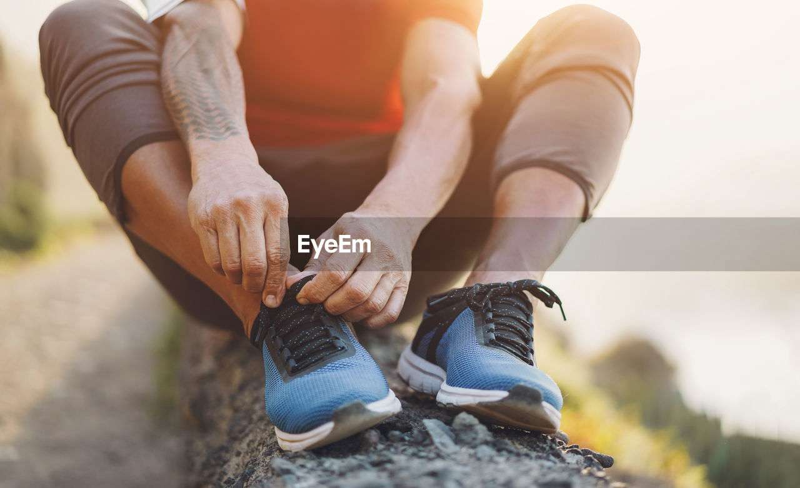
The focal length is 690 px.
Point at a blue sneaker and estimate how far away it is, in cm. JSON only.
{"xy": [317, 375], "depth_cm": 60.8}
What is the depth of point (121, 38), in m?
0.757
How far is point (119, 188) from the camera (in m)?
0.739
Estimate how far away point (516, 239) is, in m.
0.749
